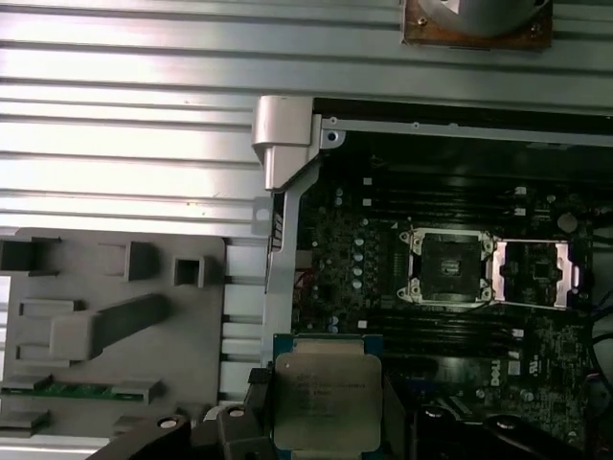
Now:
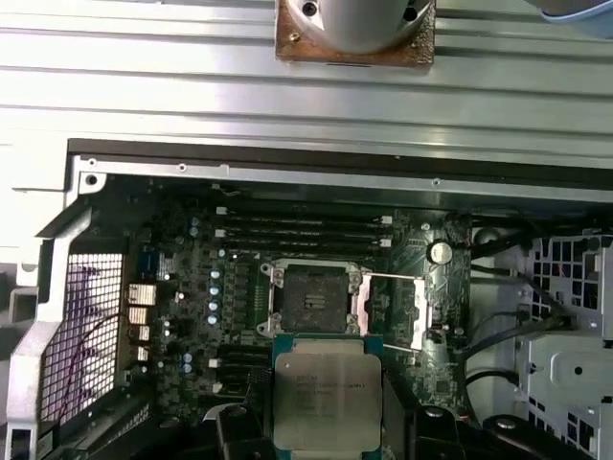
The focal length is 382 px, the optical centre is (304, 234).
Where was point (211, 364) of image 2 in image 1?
[360, 325]
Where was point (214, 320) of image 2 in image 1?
[359, 285]
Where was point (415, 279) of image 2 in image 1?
[557, 242]
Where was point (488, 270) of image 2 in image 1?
[606, 240]
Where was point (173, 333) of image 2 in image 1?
[321, 298]
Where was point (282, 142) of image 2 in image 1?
hidden
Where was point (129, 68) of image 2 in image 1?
[263, 50]
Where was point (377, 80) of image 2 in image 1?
[497, 62]
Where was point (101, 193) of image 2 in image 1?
[335, 149]
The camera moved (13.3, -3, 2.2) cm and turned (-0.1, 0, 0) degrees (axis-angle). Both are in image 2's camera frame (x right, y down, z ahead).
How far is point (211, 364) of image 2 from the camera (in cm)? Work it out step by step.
Same point in image 1: (360, 325)
Lens distortion: small
Without the rotation = (360, 325) rotated by (0.1, 0, 0) degrees = (360, 324)
Parallax in x = 360 - 211 = 149 px
Pixels from centre = 360 - 304 = 56 px
Depth = (focal length × move right - pixels from centre × move ahead) / parallax = (382 × 13.3 - 56 × 2.2) / 149 = (5080.6 - 123.2) / 149 = 4957.4 / 149 = 33.3 cm
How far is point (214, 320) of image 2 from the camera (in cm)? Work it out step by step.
Same point in image 1: (359, 285)
Lens distortion: small
Without the rotation = (359, 285) rotated by (0.1, 0, 0) degrees = (359, 284)
Parallax in x = 359 - 214 = 145 px
Pixels from centre = 359 - 304 = 55 px
Depth = (focal length × move right - pixels from centre × move ahead) / parallax = (382 × 13.3 - 55 × 2.2) / 145 = (5080.6 - 121) / 145 = 4959.6 / 145 = 34.2 cm
